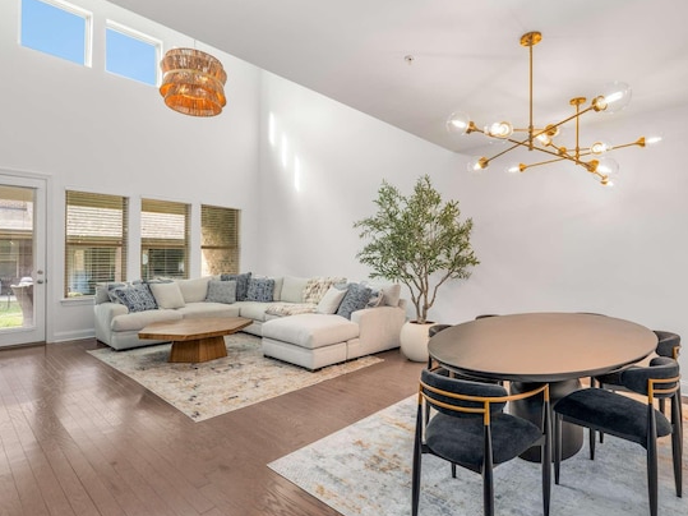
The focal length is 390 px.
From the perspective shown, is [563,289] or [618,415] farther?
[563,289]

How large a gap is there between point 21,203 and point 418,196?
17.6 feet

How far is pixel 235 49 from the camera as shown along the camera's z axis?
110 inches

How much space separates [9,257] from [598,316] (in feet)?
22.9

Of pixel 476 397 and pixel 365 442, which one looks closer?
pixel 476 397

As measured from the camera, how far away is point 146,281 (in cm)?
606

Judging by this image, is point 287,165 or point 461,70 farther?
point 287,165

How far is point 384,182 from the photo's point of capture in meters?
5.74

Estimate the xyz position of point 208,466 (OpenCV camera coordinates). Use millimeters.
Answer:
(-821, 1274, 2393)

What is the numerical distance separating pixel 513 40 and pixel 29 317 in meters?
6.61

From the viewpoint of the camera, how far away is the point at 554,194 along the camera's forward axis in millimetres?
4336

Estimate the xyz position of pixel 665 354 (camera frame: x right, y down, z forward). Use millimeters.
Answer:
(2070, 620, 2411)

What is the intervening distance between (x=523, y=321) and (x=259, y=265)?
20.1 ft

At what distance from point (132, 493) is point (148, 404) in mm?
1339

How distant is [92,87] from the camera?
6024 millimetres

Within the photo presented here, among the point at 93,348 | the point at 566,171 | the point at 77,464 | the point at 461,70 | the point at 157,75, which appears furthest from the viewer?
the point at 157,75

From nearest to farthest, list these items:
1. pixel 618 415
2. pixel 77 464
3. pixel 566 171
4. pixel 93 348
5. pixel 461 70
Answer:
pixel 618 415, pixel 77 464, pixel 461 70, pixel 566 171, pixel 93 348

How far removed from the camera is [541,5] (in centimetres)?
219

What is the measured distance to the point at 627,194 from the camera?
3859 millimetres

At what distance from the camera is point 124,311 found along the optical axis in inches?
206

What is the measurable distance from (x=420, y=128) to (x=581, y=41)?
1862 mm

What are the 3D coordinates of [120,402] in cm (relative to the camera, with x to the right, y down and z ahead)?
(-191, 124, 340)

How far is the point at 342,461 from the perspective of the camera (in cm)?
243
